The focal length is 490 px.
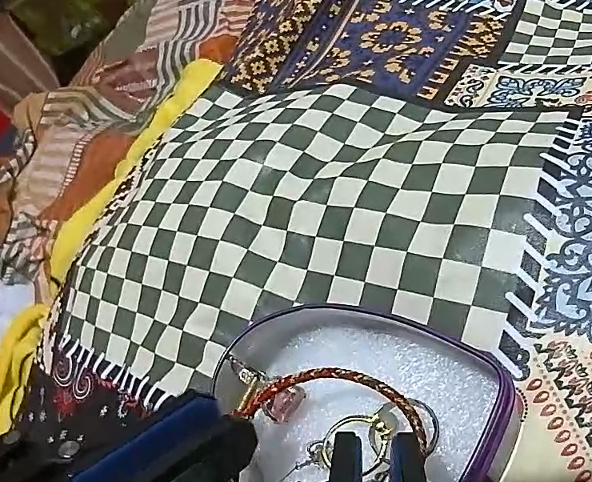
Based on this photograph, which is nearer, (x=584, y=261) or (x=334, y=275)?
(x=584, y=261)

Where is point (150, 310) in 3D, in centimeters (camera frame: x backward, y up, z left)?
(-23.9, -3.2, 7.4)

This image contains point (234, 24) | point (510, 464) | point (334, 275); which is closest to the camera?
point (510, 464)

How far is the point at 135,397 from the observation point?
216 millimetres

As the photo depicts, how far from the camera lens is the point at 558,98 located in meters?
0.22

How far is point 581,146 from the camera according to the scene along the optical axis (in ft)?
0.56

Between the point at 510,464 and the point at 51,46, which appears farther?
the point at 51,46

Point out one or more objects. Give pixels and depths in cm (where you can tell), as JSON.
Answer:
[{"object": "red braided cord", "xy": [336, 373]}, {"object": "purple-rimmed white-lined jewelry tray", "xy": [493, 413], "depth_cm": 11.8}]

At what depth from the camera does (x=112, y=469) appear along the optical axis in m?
0.12

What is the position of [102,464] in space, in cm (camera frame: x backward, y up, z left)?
(-12.3, -6.0, 5.7)

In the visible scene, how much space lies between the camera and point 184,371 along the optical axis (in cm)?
20.6

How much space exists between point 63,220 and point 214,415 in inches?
20.69

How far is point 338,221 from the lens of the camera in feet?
0.68

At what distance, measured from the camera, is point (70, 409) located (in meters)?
0.25

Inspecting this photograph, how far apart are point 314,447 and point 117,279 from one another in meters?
0.16

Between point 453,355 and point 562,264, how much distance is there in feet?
0.19

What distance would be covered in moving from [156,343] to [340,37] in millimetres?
237

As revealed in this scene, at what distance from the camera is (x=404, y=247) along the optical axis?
0.609 ft
